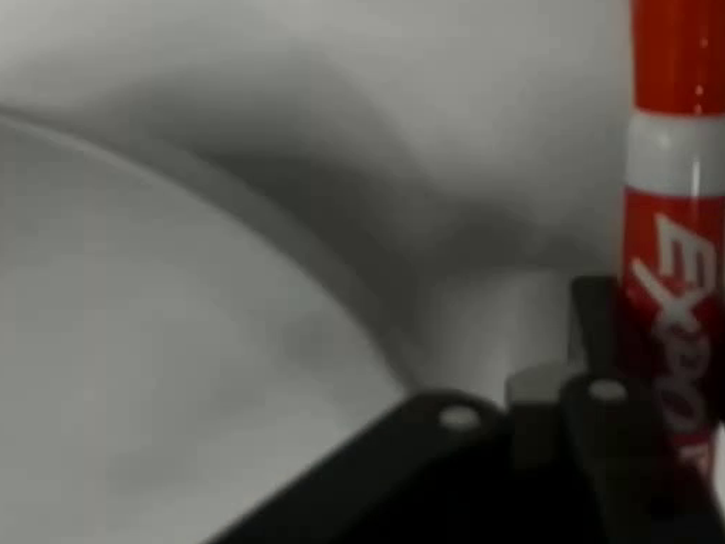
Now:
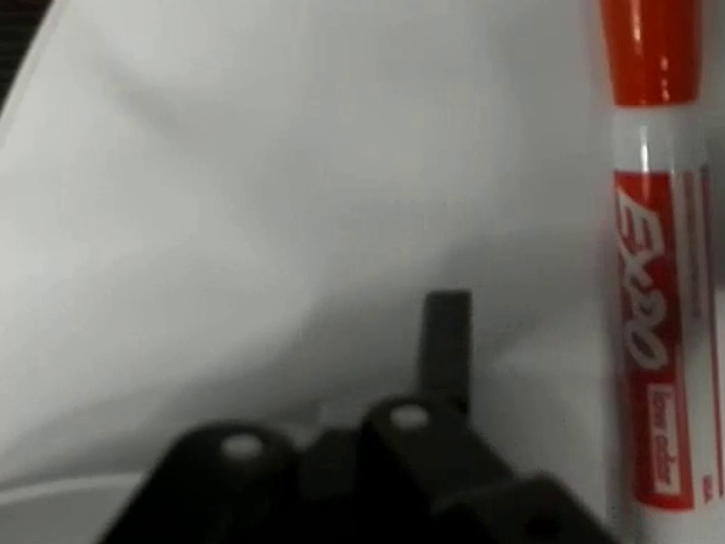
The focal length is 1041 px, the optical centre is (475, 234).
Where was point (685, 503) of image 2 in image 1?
hidden
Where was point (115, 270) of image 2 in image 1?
out of view
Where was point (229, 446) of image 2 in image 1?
on the gripper
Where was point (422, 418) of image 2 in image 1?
on the gripper
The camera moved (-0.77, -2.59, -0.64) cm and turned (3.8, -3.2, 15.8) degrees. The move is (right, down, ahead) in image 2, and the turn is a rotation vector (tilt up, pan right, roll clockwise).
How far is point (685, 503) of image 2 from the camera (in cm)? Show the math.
Match in image 1: hidden, so can't triangulate
Depth: about 20.6 cm
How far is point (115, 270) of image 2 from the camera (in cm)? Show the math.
Match in image 1: out of view, so can't triangulate
Depth: about 19.5 cm
